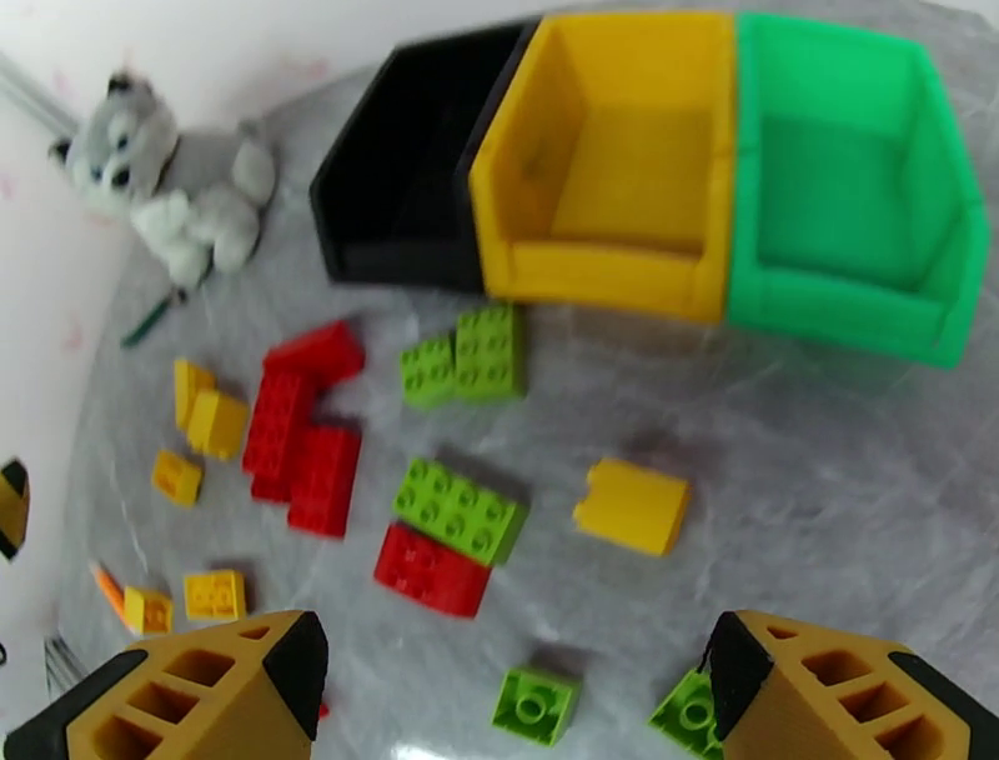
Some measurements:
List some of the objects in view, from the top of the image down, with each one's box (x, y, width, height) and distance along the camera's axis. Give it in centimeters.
yellow plastic bin: [470, 12, 264, 310]; 30.4 cm
green plastic bin: [728, 14, 261, 352]; 23.2 cm
black plastic bin: [310, 20, 227, 272]; 35.1 cm
gray plush toy: [50, 74, 226, 218]; 36.8 cm
green toy brick: [456, 304, 68, 97]; 27.1 cm
red toy brick: [263, 321, 102, 68]; 30.6 cm
green toy brick: [400, 336, 55, 73]; 28.3 cm
yellow toy brick: [174, 359, 42, 72]; 36.1 cm
red toy brick: [242, 371, 75, 113]; 29.2 cm
yellow toy brick: [187, 390, 63, 70]; 33.0 cm
red toy brick: [287, 426, 74, 113]; 29.1 cm
yellow toy brick: [151, 450, 51, 56]; 34.7 cm
yellow toy brick: [573, 459, 116, 97]; 20.9 cm
green toy brick: [393, 459, 134, 107]; 25.2 cm
red toy brick: [373, 522, 118, 97]; 25.0 cm
orange marker: [91, 564, 34, 60]; 36.1 cm
yellow toy brick: [185, 570, 61, 51]; 28.8 cm
yellow toy brick: [124, 586, 48, 49]; 30.9 cm
green toy brick: [492, 669, 89, 77]; 20.5 cm
green toy brick: [649, 670, 74, 90]; 17.7 cm

